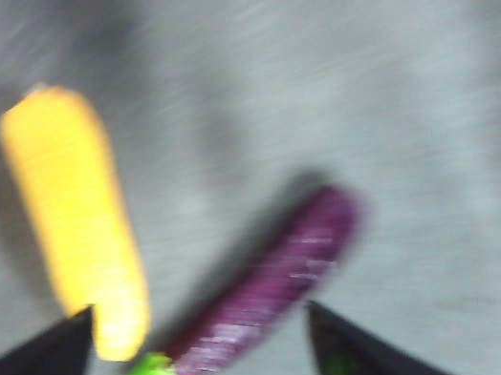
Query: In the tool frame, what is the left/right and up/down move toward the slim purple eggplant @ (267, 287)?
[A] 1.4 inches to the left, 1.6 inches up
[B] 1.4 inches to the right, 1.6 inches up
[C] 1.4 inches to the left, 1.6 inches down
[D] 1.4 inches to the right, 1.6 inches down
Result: [D] 1.4 inches to the right, 1.6 inches down
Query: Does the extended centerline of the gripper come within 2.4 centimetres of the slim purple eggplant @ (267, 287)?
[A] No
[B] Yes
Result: [A] No
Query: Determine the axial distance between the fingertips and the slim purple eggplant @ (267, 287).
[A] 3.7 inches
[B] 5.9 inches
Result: [A] 3.7 inches
